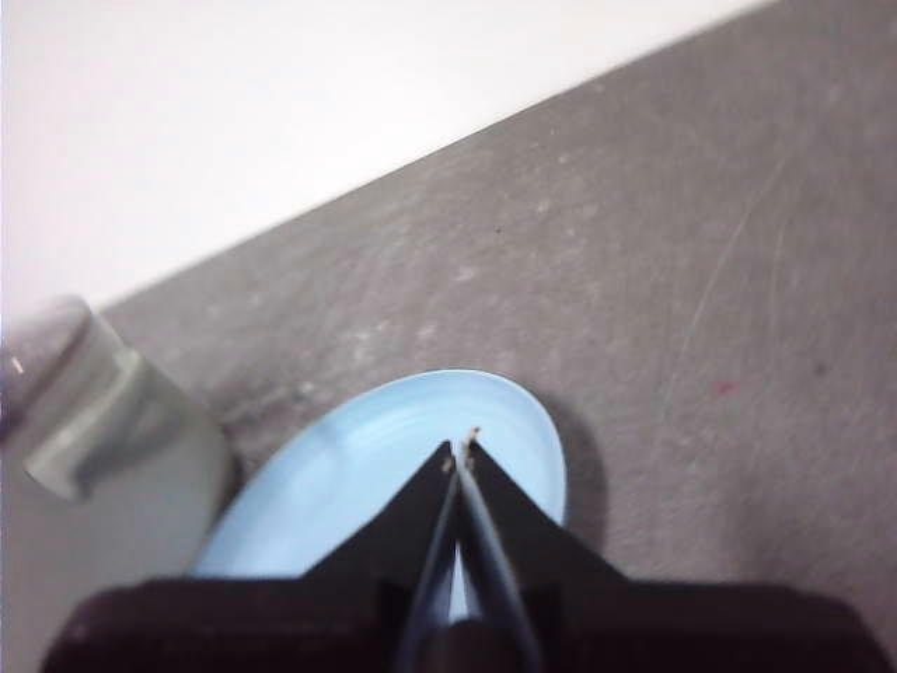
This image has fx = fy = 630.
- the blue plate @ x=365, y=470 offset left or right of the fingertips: 2.1in to the left
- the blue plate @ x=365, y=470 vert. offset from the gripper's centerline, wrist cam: 5.0in down
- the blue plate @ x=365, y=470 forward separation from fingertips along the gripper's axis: 7.3in
